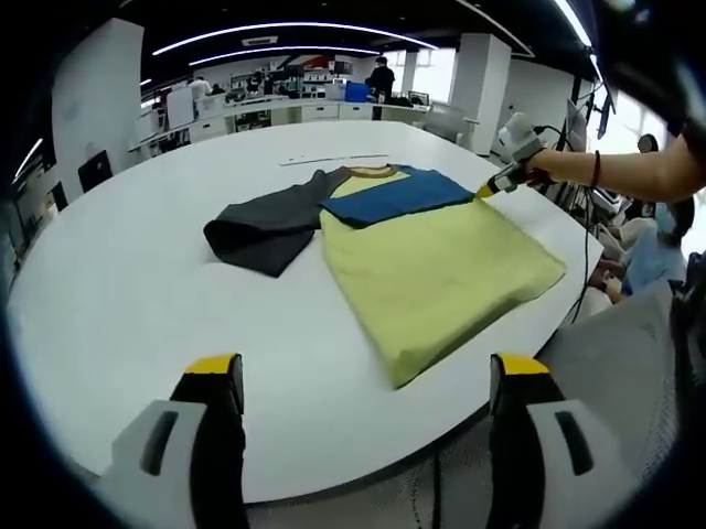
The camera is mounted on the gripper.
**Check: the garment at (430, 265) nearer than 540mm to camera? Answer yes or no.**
yes

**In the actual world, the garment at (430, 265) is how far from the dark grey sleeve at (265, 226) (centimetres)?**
21.8cm

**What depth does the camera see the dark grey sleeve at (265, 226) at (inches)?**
11.2in

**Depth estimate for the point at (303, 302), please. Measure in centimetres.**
22.7cm

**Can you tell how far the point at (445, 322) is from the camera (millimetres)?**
210mm

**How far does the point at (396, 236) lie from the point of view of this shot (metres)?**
0.315m

